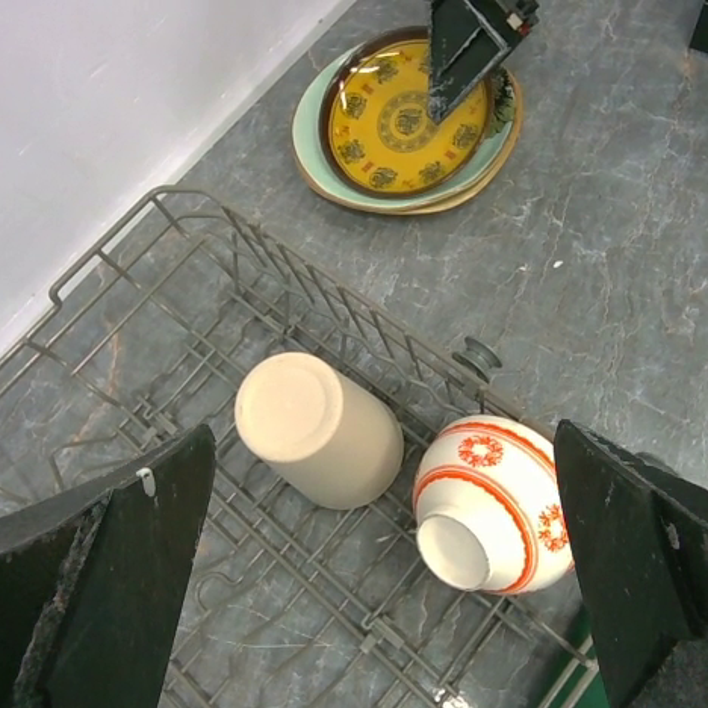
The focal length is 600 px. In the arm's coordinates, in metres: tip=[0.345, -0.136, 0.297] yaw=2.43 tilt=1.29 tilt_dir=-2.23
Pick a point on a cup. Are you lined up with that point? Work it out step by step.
Cup: pixel (318, 430)
Going straight down, the gripper lands at: (460, 535)
Gap right in the image ≈ -0.065 m
Gap up in the image ≈ 0.049 m
Image right, in the arm's axes = (cos(yaw), sin(yaw)) = (cos(2.43), sin(2.43)) = (-0.757, 0.653)
Image up, in the arm's axes = (-sin(yaw), cos(yaw)) = (-0.653, -0.757)
Move = gap right × image right + gap up × image up = -0.065 × (-0.757, 0.653) + 0.049 × (-0.653, -0.757) = (0.017, -0.080) m
Goal = tip + move = (0.345, -0.136) + (0.017, -0.080) = (0.362, -0.216) m
Length of the move = √(0.017² + (-0.080)²) = 0.082 m
Lined up (within 0.02 m)? 0.082 ≥ 0.02, so no
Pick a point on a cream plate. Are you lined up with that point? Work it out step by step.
Cream plate: pixel (498, 161)
Going straight down, the gripper lands at: (460, 535)
Gap right in the image ≈ 0.041 m
Gap up in the image ≈ 0.301 m
Image right, in the arm's axes = (cos(yaw), sin(yaw)) = (cos(2.43), sin(2.43)) = (-0.757, 0.653)
Image up, in the arm's axes = (-sin(yaw), cos(yaw)) = (-0.653, -0.757)
Move = gap right × image right + gap up × image up = 0.041 × (-0.757, 0.653) + 0.301 × (-0.653, -0.757) = (-0.228, -0.201) m
Goal = tip + move = (0.345, -0.136) + (-0.228, -0.201) = (0.117, -0.337) m
Length of the move = √((-0.228)² + (-0.201)²) = 0.304 m
Lined up (within 0.02 m)? 0.304 ≥ 0.02, so no
